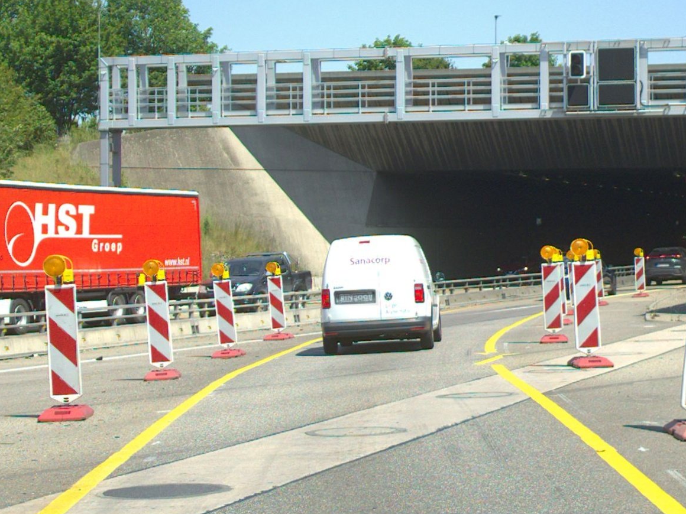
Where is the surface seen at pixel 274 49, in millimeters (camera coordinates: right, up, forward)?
(-2592, 7765, 76577)

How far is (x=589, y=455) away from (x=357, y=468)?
182 centimetres

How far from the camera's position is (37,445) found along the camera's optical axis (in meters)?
15.8

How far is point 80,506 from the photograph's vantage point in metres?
11.6

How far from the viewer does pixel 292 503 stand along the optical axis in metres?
11.5

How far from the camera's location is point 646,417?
56.0 feet

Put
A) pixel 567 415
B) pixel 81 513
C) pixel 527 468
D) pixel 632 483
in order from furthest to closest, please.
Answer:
pixel 567 415 > pixel 527 468 > pixel 632 483 > pixel 81 513

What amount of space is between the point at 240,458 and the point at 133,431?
2.97 metres

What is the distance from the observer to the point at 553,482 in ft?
41.1

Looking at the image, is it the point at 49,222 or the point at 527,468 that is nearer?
the point at 527,468

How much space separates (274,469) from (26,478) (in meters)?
1.63

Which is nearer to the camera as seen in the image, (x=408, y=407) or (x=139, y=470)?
(x=139, y=470)

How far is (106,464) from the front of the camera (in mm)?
14063

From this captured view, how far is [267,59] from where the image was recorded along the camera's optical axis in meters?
78.1

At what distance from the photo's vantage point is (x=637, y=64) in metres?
72.8

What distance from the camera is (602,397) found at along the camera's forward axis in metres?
19.0

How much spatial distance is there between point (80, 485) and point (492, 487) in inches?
101

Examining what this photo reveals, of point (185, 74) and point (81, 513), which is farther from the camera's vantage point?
point (185, 74)

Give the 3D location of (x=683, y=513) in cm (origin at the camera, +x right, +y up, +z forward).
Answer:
(188, -141, 1116)

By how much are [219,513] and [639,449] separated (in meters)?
4.22

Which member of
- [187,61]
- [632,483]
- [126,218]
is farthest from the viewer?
[187,61]

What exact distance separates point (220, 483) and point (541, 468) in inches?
90.9

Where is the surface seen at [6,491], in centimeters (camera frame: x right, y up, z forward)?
(-206, -143, 1246)
